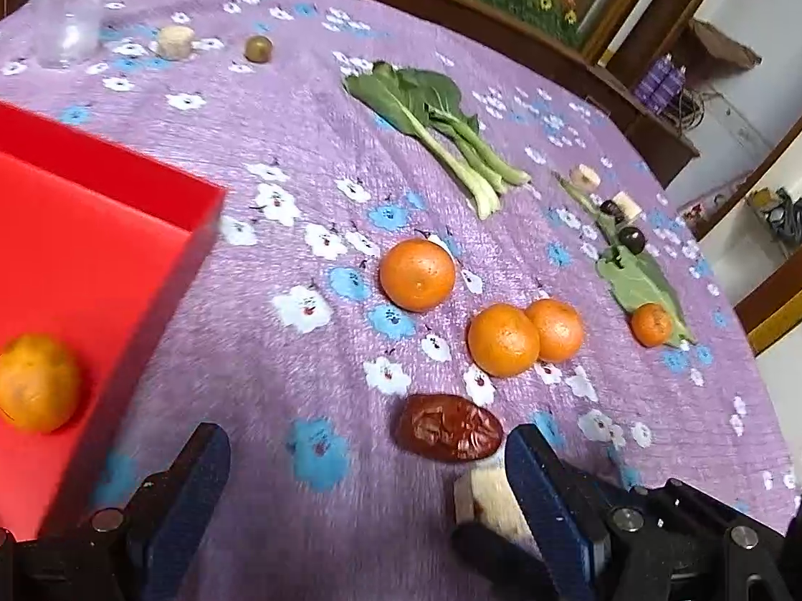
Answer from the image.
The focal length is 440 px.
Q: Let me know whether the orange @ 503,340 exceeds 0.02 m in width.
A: Yes
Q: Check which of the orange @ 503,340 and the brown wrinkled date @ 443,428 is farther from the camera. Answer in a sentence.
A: Of the orange @ 503,340 and the brown wrinkled date @ 443,428, the more remote from the camera is the orange.
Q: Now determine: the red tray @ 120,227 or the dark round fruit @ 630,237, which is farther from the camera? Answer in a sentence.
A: Between the dark round fruit @ 630,237 and the red tray @ 120,227, the one that lies farther from the camera is the dark round fruit.
